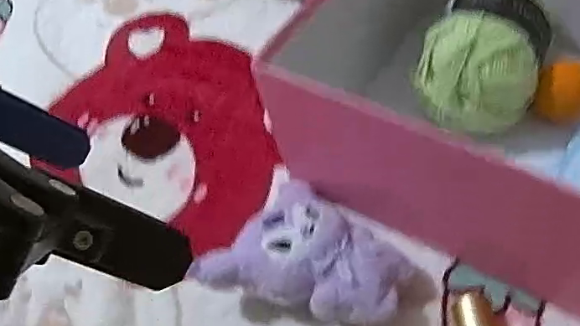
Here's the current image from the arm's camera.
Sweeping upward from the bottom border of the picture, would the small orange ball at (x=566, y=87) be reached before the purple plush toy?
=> No.
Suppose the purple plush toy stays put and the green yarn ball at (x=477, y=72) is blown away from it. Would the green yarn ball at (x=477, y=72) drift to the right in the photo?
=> Yes.
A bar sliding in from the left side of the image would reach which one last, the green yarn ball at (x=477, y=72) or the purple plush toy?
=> The green yarn ball.
